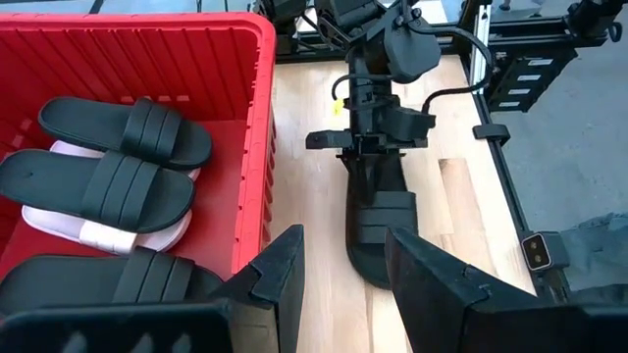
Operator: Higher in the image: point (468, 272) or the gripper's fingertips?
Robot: the gripper's fingertips
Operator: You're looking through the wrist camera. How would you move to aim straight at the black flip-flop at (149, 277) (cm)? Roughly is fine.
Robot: left: 21, then down: 18
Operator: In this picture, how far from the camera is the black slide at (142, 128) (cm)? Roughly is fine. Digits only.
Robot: 44
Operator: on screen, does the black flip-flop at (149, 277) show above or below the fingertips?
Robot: below
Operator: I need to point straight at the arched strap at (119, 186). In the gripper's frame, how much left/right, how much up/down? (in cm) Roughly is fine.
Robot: left: 26, then down: 9
